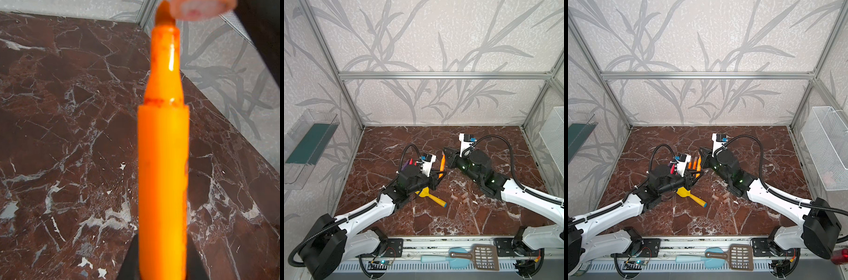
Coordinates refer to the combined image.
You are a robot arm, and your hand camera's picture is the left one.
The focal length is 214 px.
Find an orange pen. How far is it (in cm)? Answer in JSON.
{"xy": [163, 186], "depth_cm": 5.8}
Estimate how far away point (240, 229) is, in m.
0.40
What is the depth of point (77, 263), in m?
0.24
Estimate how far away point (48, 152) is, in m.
0.30
